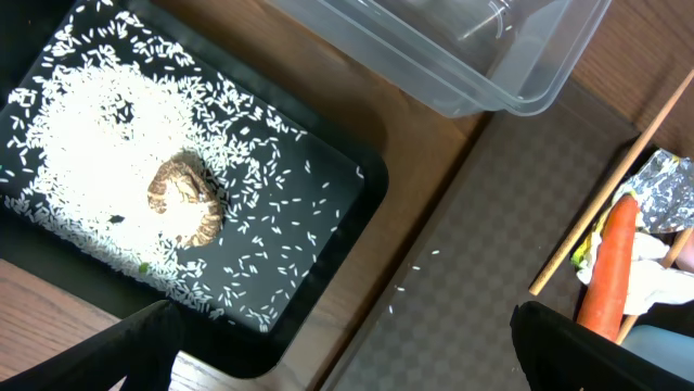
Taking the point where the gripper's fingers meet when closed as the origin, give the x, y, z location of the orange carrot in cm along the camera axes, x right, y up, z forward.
(21.8, -6.7, 20.6)

